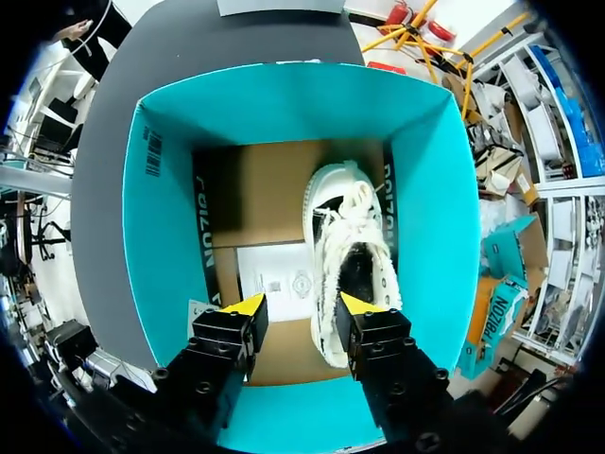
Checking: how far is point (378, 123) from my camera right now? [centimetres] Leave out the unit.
20.6
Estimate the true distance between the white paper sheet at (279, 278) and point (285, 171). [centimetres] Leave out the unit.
14.2
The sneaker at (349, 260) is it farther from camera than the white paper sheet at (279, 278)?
Nope.
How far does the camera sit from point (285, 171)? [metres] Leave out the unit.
0.257
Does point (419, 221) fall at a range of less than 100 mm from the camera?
Nope.
